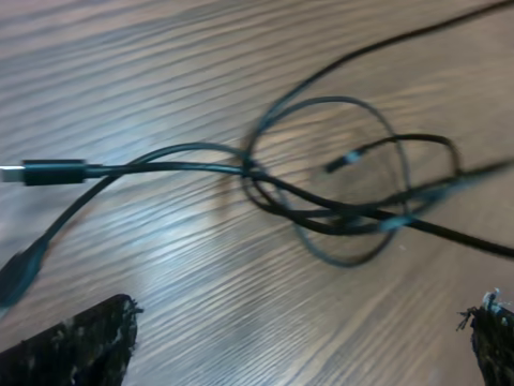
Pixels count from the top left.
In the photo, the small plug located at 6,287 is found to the left of the gripper.
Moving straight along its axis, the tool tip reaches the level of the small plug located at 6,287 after 0.07 m.
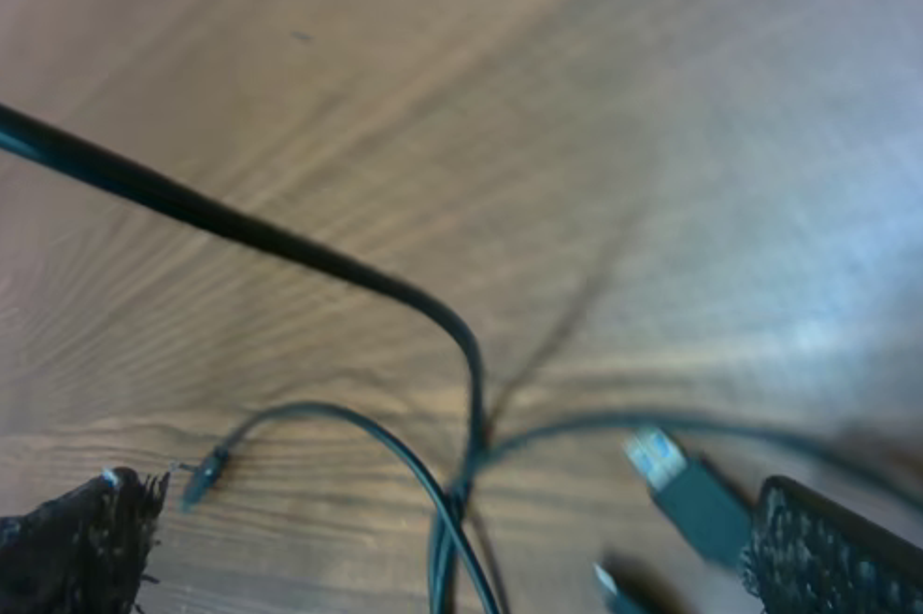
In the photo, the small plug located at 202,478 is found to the left of the gripper.
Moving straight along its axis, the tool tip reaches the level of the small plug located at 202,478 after 0.15 m.
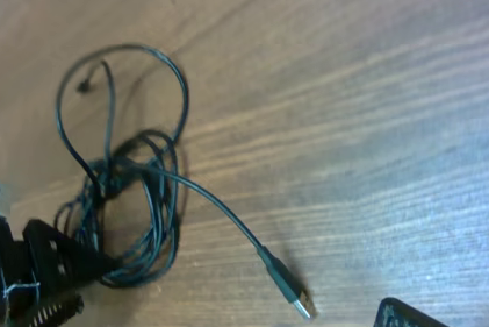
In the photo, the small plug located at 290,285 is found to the right of the gripper.
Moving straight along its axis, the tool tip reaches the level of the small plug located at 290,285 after 0.12 m.
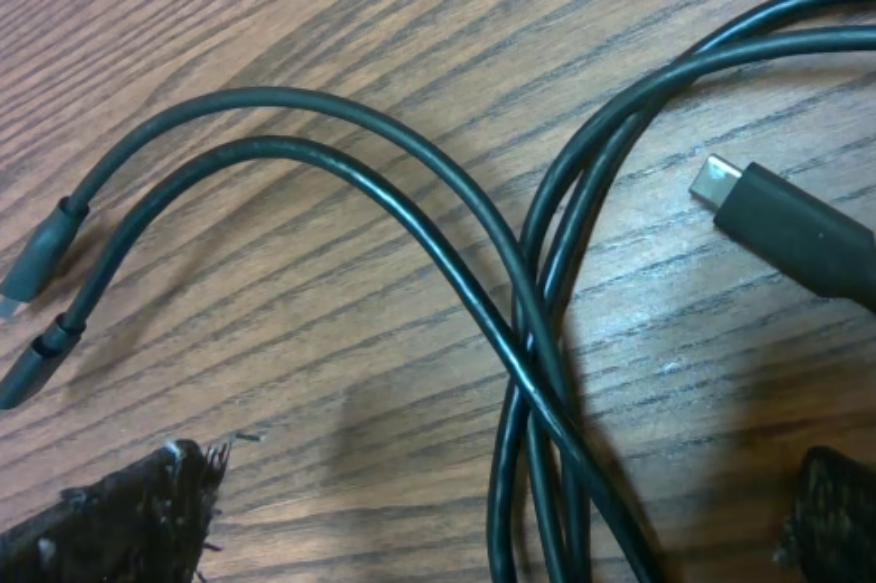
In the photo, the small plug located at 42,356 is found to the left of the gripper.
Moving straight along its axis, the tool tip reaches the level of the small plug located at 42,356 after 0.05 m.
